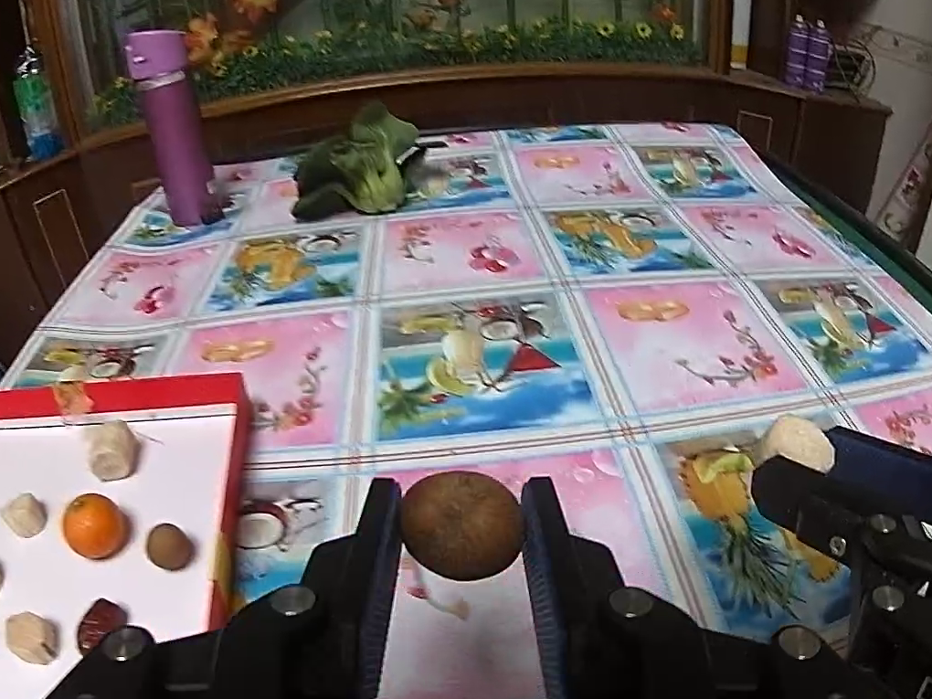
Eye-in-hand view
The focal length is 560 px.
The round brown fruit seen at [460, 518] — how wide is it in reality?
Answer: Approx. 23 mm.
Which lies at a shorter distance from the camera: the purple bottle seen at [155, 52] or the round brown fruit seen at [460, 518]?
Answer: The round brown fruit.
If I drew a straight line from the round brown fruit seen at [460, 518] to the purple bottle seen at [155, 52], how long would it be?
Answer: Approx. 543 mm.
